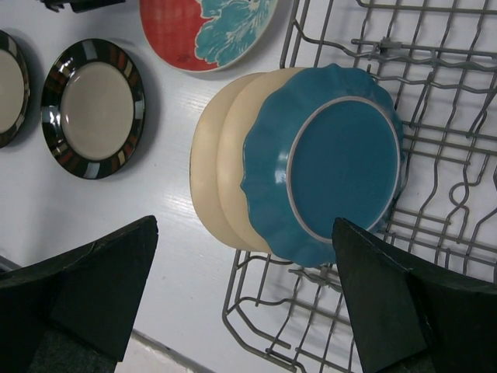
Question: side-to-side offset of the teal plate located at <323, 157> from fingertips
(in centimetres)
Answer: 6.6 centimetres to the right

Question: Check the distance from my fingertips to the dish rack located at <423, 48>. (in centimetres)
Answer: approximately 31.9 centimetres

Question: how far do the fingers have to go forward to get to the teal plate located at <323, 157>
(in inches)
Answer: approximately 4.5 inches

